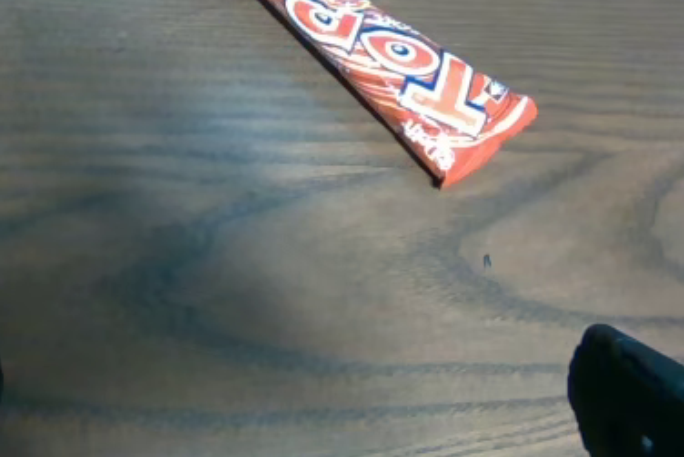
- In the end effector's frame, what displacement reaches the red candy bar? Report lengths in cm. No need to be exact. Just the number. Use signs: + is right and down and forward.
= 3, 0, 16
